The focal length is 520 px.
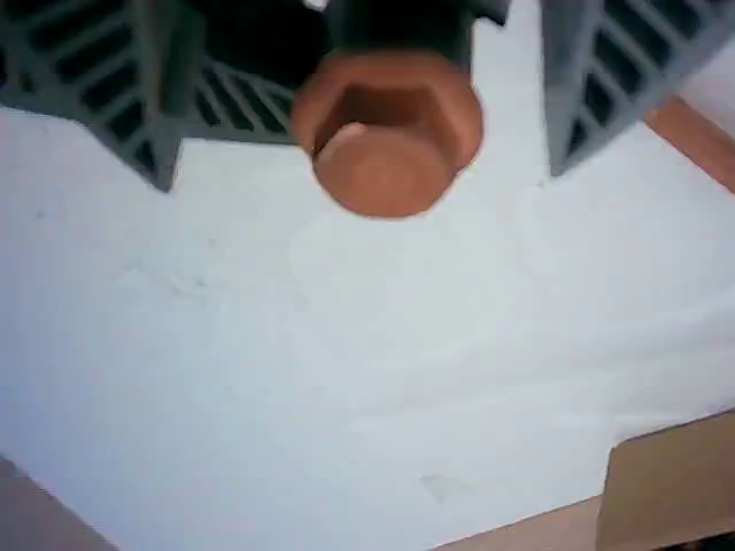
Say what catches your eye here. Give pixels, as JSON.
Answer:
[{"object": "copper bolt", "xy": [385, 137]}, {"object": "dark sleeve", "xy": [396, 21]}]

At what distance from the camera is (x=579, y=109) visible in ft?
0.312

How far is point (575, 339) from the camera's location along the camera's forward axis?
12.16 inches

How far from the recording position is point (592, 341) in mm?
309
